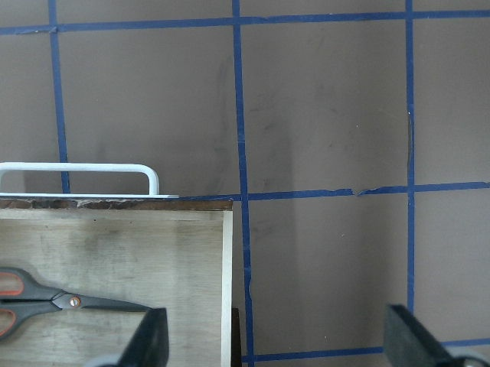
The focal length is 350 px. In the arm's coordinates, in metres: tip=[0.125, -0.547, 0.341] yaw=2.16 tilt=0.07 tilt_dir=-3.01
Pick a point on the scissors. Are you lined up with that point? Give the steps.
Scissors: at (24, 298)
Where the gripper would land: (249, 216)
Offset right in the picture ≈ -0.236 m
Offset up in the picture ≈ -0.061 m
Picture right, in the arm's axes = (cos(yaw), sin(yaw)) = (cos(2.16), sin(2.16)) = (-0.556, 0.831)
Picture up, in the arm's axes = (-sin(yaw), cos(yaw)) = (-0.831, -0.556)
Move = offset right × picture right + offset up × picture up = -0.236 × (-0.556, 0.831) + (-0.061) × (-0.831, -0.556) = (0.182, -0.162) m
Target = tip + move = (0.125, -0.547) + (0.182, -0.162) = (0.307, -0.709) m
Distance to move = √(0.182² + (-0.162)²) = 0.244 m
Lined up (within 0.02 m)? 0.244 ≥ 0.02, so no
